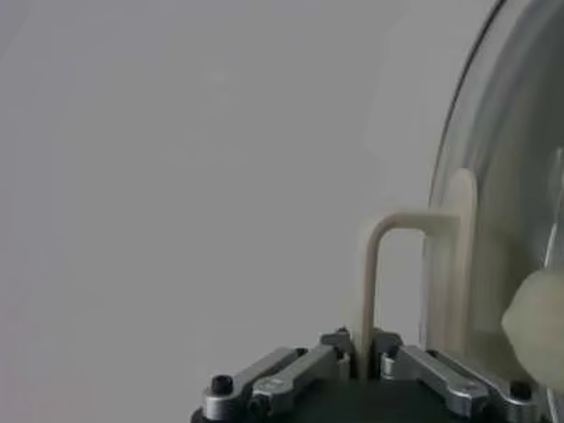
Based on this photo, what's the distance between the spot at pixel column 280, row 156 and the spot at pixel column 288, row 24 (m)? Leave out the unit.
=> 0.151
I want to know how far the spot at pixel column 138, row 98 is from the spot at pixel column 247, row 166. Give it in m. Leave out the unit.
=> 0.148
How far does the spot at pixel column 280, row 156 lie from the point of view of this shot (m)? Leave out the unit.
=> 0.548
How far off is the spot at pixel column 247, row 166 from whoever took this picture (m)? Leave out the unit.
=> 0.554
The spot at pixel column 273, row 290 — depth (m)? Leave out the unit.
=> 0.544
Straight-line distance, the spot at pixel column 411, row 142 to the spot at pixel column 273, row 290 (m)? Leave out the unit.
=> 0.239
